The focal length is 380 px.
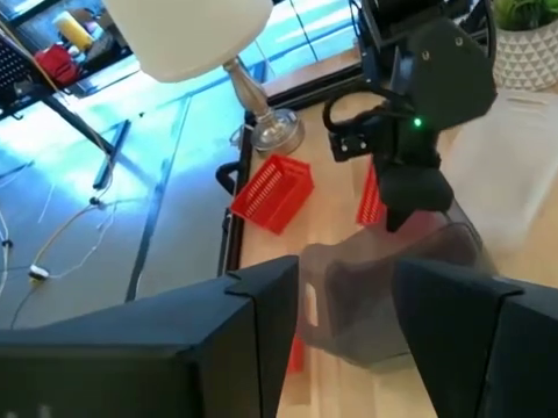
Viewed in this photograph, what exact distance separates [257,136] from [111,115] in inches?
108.46

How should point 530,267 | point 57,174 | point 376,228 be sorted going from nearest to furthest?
1. point 530,267
2. point 376,228
3. point 57,174

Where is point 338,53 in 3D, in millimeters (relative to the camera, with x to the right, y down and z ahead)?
(152, -392, 944)

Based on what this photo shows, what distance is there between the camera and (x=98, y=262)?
2167mm

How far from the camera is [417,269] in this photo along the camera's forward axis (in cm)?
9.0

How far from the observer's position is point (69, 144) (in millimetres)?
3208

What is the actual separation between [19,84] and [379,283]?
220.0 centimetres

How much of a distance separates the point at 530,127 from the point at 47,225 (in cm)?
282.9

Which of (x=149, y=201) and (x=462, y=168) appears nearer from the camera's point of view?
(x=462, y=168)

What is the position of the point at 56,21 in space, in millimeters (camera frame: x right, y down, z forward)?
(-1165, -986, 2066)

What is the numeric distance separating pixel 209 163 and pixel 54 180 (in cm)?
146.5

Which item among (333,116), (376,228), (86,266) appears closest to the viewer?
(376,228)

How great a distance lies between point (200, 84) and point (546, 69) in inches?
101.93

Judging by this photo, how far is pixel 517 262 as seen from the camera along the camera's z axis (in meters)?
0.497

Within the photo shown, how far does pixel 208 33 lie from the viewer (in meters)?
0.580

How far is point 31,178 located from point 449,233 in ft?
11.353

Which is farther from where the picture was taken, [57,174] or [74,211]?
[57,174]

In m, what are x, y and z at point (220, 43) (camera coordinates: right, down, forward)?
(-0.089, -0.255, 0.589)

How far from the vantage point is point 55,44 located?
2.111 m

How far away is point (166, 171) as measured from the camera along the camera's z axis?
2390mm

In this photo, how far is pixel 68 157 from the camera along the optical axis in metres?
3.078

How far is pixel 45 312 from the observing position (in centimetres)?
211.1

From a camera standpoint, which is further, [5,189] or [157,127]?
[5,189]
